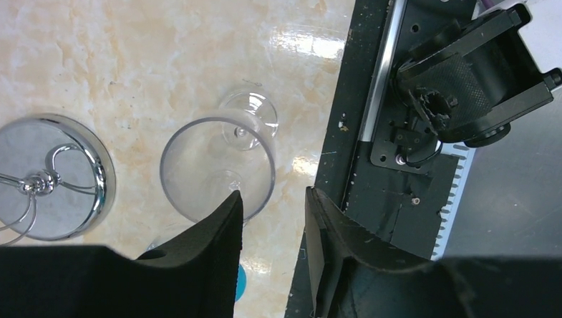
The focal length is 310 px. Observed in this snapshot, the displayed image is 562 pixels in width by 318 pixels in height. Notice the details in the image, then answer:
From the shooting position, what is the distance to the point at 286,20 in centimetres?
33.0

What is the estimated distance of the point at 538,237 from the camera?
0.367 m

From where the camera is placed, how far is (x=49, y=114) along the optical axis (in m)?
0.345

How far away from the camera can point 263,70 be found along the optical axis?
34.0 centimetres

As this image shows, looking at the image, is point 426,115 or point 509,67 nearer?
point 509,67

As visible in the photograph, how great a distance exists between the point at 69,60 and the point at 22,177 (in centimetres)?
14.0

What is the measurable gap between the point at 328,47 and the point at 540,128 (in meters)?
0.257

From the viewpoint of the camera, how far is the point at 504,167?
0.356m

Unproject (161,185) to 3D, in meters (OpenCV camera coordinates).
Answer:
(-0.141, 0.031, 0.362)

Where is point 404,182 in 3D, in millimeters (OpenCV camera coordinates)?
(140, 26, 354)

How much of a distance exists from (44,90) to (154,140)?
0.443 feet

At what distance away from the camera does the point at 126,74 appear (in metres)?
0.339

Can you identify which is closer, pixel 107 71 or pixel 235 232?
pixel 235 232

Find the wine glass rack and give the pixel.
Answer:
[62, 142]

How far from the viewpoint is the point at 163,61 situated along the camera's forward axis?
338 mm

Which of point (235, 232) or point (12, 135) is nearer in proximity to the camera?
point (235, 232)

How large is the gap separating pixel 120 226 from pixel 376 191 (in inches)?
12.11

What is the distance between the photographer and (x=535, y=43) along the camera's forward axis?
191 mm
